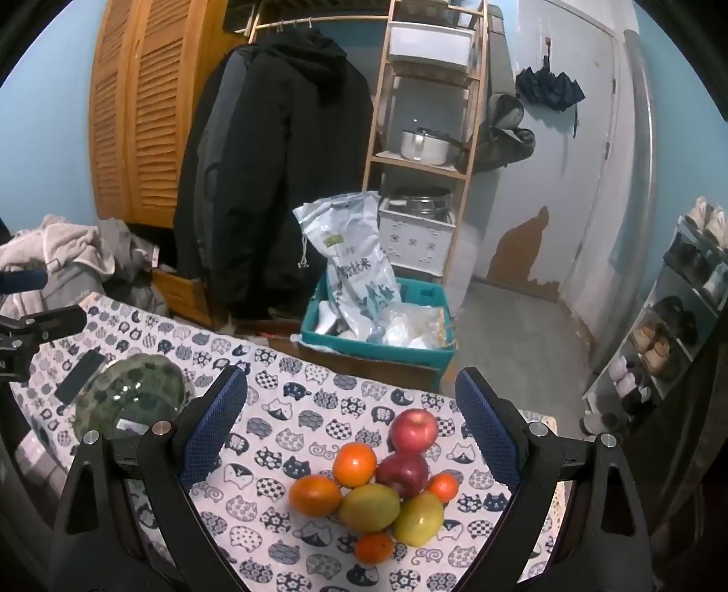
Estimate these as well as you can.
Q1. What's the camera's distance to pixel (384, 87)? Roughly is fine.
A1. Estimated at 83 cm.

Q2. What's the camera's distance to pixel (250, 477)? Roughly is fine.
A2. Estimated at 31 cm.

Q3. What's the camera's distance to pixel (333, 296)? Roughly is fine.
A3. Estimated at 67 cm.

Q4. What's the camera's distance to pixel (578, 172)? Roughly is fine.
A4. Estimated at 110 cm.

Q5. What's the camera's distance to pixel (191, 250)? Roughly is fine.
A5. Estimated at 72 cm.

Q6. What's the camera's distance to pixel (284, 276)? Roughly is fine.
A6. Estimated at 76 cm.

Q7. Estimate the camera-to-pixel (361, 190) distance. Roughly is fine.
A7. 78 cm from the camera.

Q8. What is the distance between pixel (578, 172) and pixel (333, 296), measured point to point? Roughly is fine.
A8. About 156 cm.

